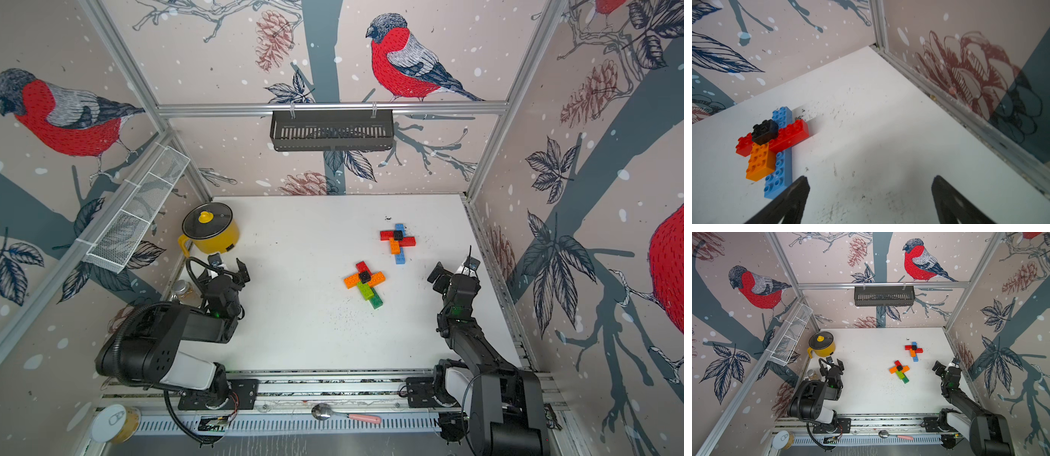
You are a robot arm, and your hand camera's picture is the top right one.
**Question:** Where does the blue brick at x=783, y=168 sit, left or right, with respect to the gripper?
**Answer:** Left

**Question:** What is the forward (approach-axis) distance from the jaw tips to the blue brick at x=783, y=168? Answer in centimetres.
**Answer:** Roughly 8.3 centimetres

